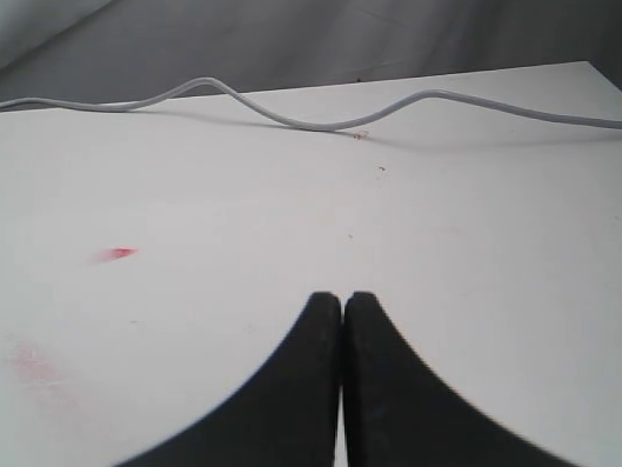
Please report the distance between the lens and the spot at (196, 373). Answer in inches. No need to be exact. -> roughly 14 in
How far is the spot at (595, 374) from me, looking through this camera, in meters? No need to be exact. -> roughly 0.32 m
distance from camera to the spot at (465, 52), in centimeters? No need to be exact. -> roughly 92 cm
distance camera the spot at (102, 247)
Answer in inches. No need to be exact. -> roughly 18 in
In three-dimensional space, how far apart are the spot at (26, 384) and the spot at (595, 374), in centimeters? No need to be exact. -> roughly 32 cm
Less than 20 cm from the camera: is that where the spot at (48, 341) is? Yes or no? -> no
